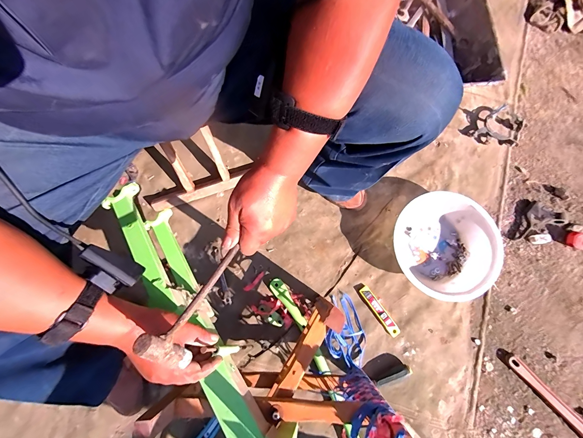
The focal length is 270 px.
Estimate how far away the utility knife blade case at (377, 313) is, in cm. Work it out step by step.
Opposite edges: (361, 287), (397, 335)
Physical size ≈ 15.0 cm
Apparent size = √((397 - 361)² + (335 - 287)²) = 60 px
Depth = focal length · physical size / apparent size = 270 · 15.0 / 60 = 67.5 cm
